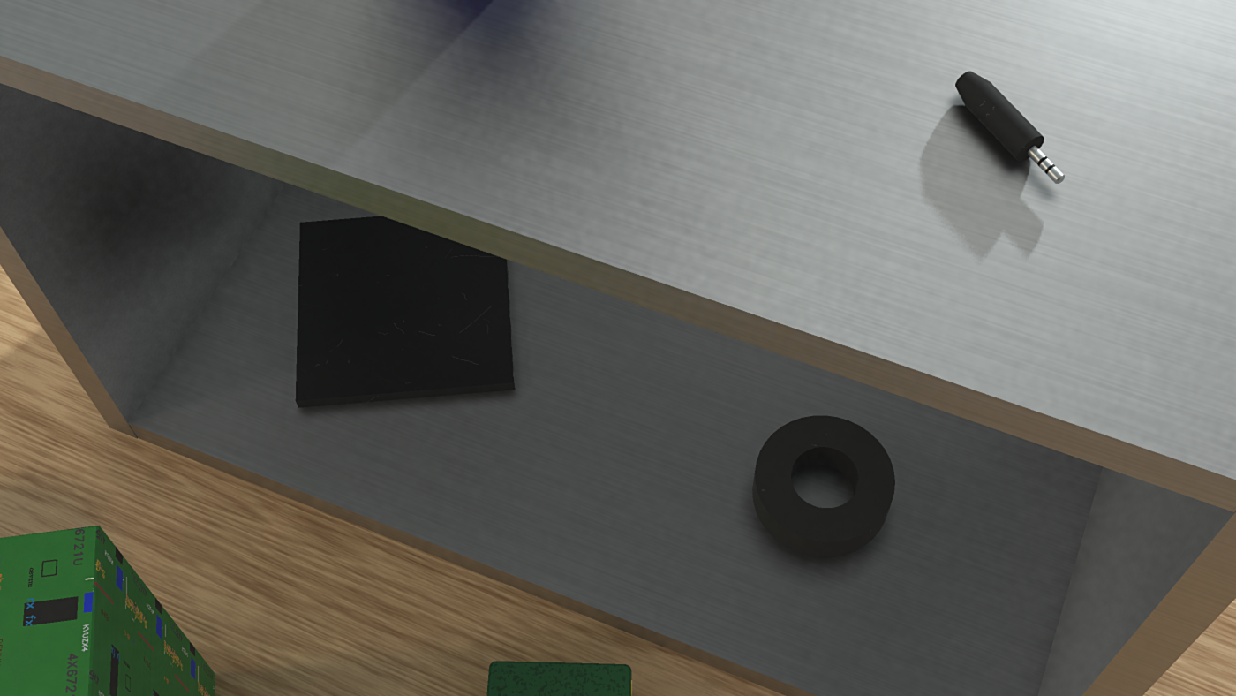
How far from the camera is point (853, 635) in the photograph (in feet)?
2.243

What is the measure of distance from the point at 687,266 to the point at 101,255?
349 mm

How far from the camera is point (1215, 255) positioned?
43.3cm

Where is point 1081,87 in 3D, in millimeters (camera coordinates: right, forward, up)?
(145, 465, 81)

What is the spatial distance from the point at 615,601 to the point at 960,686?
16.1 centimetres

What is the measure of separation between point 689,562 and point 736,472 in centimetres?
5.2

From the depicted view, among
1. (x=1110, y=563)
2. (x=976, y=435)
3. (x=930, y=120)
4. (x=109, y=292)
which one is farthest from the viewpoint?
(x=976, y=435)

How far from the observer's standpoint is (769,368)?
75.6 cm

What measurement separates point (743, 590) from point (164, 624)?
259 mm

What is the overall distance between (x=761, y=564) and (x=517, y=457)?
13.0 centimetres

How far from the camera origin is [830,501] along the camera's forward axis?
71.8 centimetres

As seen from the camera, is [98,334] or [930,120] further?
[98,334]

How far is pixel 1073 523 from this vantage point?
71.0 centimetres

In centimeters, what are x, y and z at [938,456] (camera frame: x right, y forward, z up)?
(15.8, 72.9, -5.3)

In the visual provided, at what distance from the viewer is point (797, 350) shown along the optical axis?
43.2 centimetres

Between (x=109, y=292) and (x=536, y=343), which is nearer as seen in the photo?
(x=109, y=292)

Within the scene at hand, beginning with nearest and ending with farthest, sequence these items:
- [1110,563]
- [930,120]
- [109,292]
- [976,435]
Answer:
[930,120] → [1110,563] → [109,292] → [976,435]

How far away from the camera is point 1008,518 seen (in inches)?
28.03

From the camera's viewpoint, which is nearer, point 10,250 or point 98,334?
point 10,250

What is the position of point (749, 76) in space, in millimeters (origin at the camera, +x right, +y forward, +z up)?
(42, 470, 86)

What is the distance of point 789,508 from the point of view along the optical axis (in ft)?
2.282

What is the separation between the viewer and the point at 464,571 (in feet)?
2.363

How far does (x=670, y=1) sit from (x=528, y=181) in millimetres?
85
